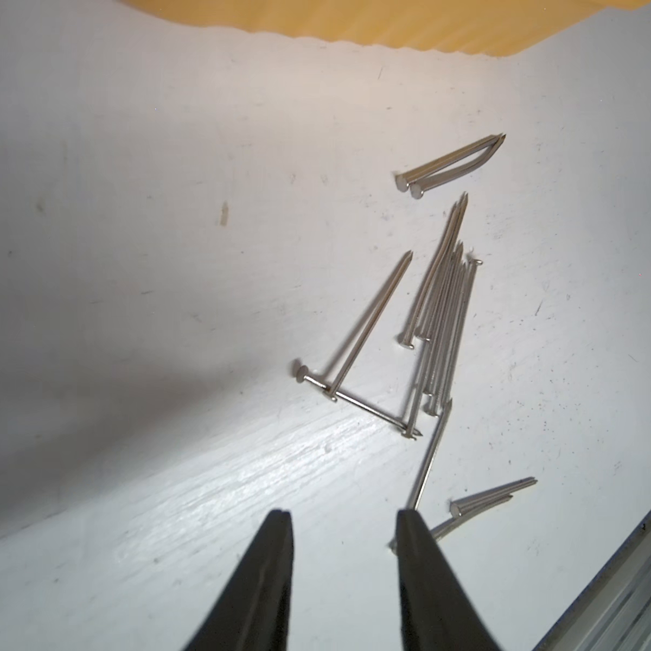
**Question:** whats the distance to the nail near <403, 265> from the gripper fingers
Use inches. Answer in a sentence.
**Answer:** The fingertips are 4.2 inches from the nail near <403, 265>.

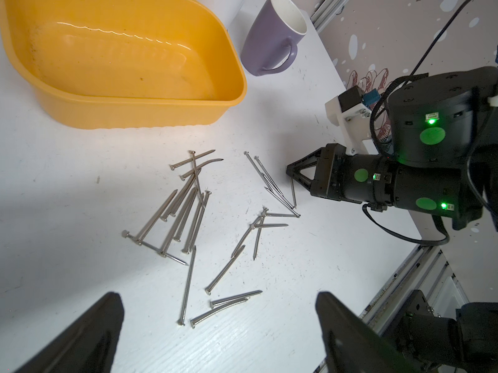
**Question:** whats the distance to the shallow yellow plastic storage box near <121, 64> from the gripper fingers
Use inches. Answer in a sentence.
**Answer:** The fingertips are 11.7 inches from the shallow yellow plastic storage box near <121, 64>.

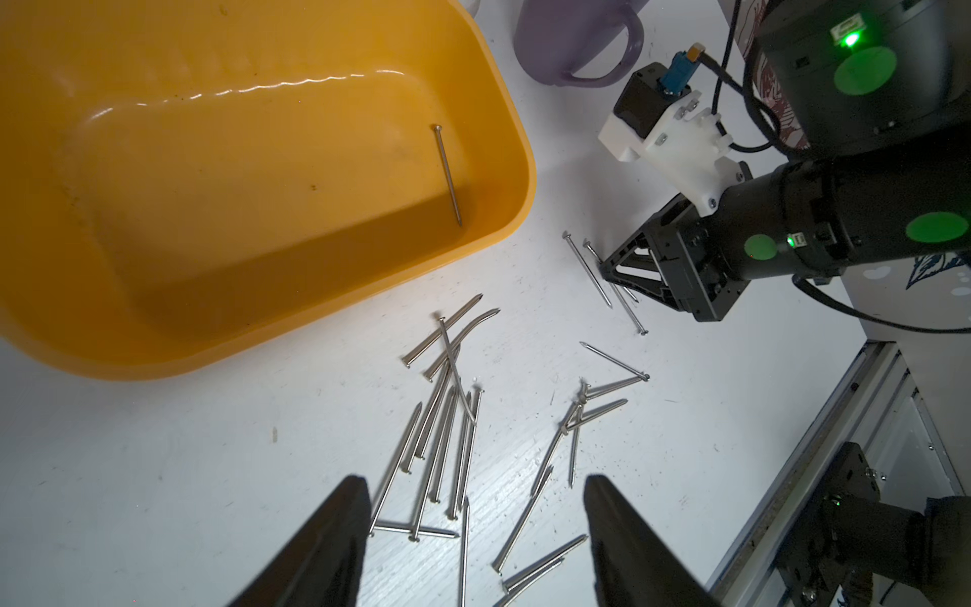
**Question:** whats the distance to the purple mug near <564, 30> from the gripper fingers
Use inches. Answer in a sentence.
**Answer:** The fingertips are 11.9 inches from the purple mug near <564, 30>.

